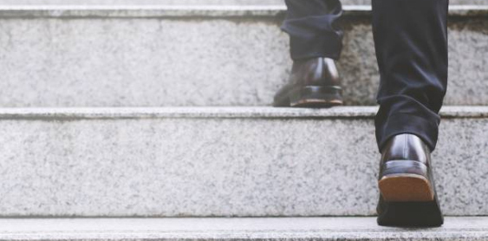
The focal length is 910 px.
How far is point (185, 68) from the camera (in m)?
1.77
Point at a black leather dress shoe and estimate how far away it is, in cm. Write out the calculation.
Pixel: (407, 185)
Opposite edges: (401, 134), (412, 225)
Size in pixels = √((412 - 401)² + (225 - 134)²) = 92 px
Actual size ≈ 12.9 cm
Distance = focal length · actual size / size in pixels = 910 · 12.9 / 92 = 127.6 cm
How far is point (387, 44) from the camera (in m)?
1.33
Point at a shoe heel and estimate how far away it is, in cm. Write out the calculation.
Pixel: (406, 182)
Opposite edges: (381, 176), (432, 188)
Size in pixels = √((432 - 381)² + (188 - 176)²) = 52 px
Actual size ≈ 7.3 cm
Distance = focal length · actual size / size in pixels = 910 · 7.3 / 52 = 127.8 cm
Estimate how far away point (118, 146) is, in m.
1.53
